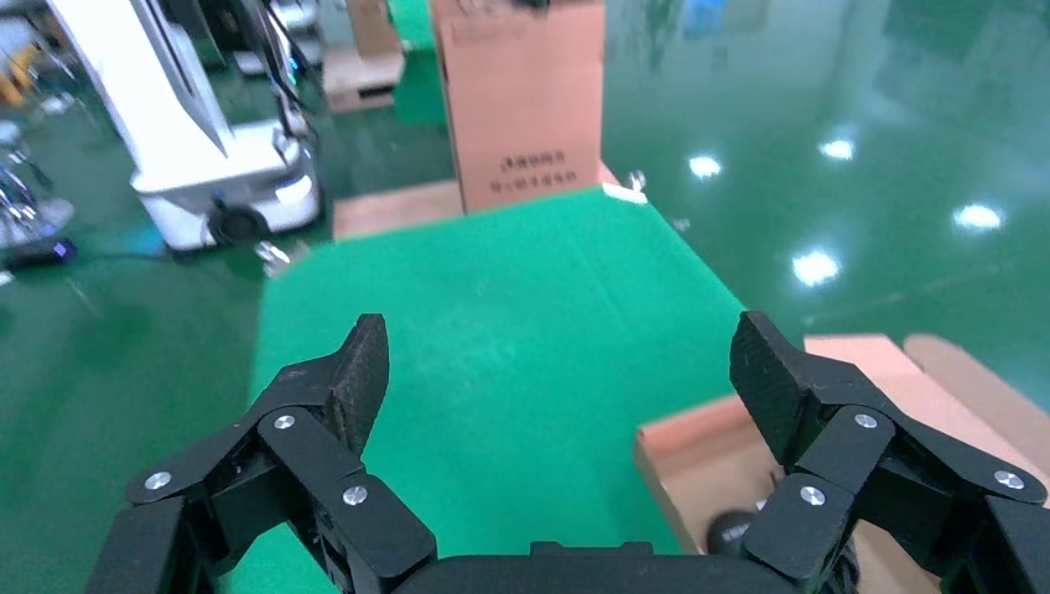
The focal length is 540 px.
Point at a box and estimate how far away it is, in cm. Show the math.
Pixel: (519, 56)
Edges: (446, 106), (601, 106)
Apparent size = 601 - 446 = 155 px
Actual size: about 39.1 cm
Depth = focal length * actual size / apparent size = 540 * 39.1 / 155 = 136.2 cm
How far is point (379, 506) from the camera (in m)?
0.081
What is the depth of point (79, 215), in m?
2.200
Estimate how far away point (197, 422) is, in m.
1.389
